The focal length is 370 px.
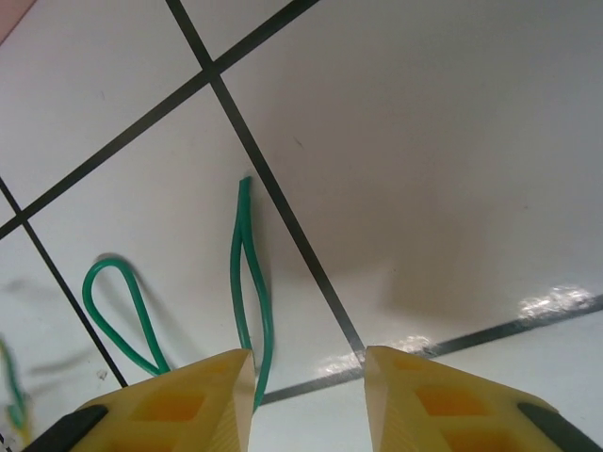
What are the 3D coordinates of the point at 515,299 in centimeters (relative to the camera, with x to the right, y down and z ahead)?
(5.6, 1.8, 9.6)

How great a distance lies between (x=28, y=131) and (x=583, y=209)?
0.563 feet

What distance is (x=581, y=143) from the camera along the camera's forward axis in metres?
0.083

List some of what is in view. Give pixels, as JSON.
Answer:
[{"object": "lone green cable", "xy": [247, 272]}]

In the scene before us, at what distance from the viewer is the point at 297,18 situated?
0.094 metres

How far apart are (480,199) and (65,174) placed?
13.5 cm

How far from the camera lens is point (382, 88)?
9.3 cm

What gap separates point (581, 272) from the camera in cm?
9.0

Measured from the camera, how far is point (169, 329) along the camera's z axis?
0.443 ft

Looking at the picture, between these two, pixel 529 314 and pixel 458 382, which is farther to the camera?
pixel 529 314

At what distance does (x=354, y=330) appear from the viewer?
0.113 metres

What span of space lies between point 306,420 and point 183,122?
106 millimetres

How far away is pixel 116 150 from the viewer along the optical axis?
0.399 ft

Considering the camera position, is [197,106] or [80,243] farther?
[80,243]

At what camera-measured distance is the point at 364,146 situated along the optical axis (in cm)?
9.8

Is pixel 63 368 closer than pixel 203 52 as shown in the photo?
No

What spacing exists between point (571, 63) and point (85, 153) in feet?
0.460

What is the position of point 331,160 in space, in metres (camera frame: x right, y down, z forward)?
(0.008, -0.019, 0.101)
